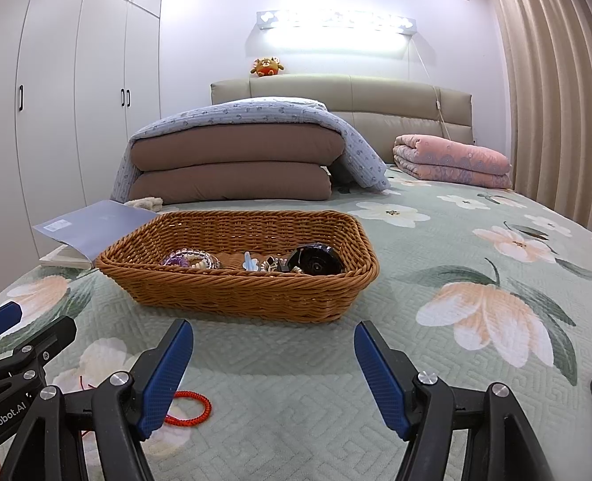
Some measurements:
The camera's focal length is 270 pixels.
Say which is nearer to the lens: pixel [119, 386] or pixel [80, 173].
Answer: Pixel [119, 386] is closest.
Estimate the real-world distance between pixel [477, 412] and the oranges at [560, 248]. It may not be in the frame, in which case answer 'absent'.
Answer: absent
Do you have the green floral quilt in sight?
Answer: Yes.
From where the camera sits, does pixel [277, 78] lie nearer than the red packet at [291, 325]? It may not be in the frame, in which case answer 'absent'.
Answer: absent
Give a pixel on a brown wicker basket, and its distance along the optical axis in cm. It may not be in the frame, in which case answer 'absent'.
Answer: [241, 294], 23.1 centimetres
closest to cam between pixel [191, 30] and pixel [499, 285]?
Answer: Pixel [499, 285] is the nearer one.
